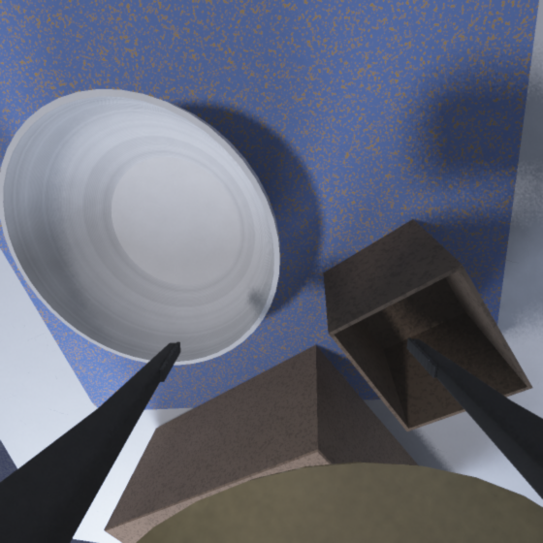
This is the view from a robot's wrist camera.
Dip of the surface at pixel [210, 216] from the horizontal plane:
0°
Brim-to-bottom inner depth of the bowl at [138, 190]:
4.9 centimeters
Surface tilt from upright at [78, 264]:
33°
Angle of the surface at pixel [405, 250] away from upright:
0°
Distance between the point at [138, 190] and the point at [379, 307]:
16.5 centimeters
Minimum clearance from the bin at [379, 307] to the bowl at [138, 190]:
3.1 centimeters
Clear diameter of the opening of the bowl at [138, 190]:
14.7 centimeters
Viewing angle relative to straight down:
26°
